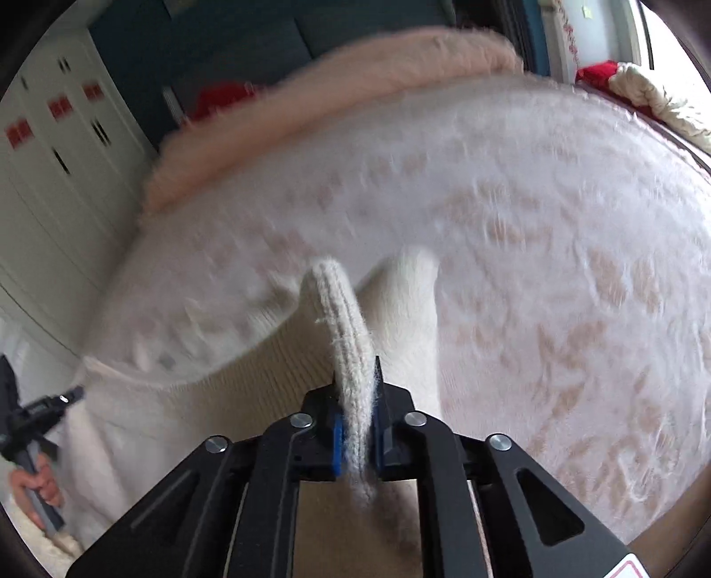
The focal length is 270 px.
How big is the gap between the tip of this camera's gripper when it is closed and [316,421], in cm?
5.0

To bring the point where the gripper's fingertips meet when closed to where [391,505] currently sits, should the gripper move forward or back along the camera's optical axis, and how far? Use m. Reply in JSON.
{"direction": "back", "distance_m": 0.047}

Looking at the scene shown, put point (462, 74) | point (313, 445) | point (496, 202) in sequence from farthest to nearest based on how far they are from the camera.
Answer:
1. point (462, 74)
2. point (496, 202)
3. point (313, 445)

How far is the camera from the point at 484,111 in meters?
0.503

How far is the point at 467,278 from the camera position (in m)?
0.237

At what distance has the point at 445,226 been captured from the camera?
0.949 feet

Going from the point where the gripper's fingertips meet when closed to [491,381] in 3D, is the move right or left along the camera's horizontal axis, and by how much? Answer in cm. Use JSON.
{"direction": "right", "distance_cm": 9.5}

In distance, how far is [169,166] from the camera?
0.793 meters

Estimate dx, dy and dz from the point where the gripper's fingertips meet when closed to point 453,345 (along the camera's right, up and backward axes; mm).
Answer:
(73, -1, -71)

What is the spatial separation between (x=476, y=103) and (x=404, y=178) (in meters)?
0.452

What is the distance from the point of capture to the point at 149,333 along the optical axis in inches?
13.90

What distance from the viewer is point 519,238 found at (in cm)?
24.6

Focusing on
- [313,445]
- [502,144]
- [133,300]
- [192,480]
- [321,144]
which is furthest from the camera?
[321,144]

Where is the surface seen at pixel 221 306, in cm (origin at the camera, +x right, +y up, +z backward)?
(-17.4, -1.3, -32.3)

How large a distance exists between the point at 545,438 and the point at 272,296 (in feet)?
0.958

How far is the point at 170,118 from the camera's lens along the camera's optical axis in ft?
4.172

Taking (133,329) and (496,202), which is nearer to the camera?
(496,202)

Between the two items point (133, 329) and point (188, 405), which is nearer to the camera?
point (188, 405)

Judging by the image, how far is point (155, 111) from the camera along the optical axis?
1.204m

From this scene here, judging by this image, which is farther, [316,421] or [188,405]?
[188,405]

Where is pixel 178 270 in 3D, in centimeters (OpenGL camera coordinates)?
(-34.4, 5.0, -44.9)

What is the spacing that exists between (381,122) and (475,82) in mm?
541

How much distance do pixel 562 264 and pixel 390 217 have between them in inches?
8.14

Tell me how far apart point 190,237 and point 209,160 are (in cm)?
42.2

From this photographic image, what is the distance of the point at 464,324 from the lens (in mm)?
209

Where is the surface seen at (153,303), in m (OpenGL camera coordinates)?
(-0.376, -0.013, -0.409)

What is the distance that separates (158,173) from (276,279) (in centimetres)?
98.7
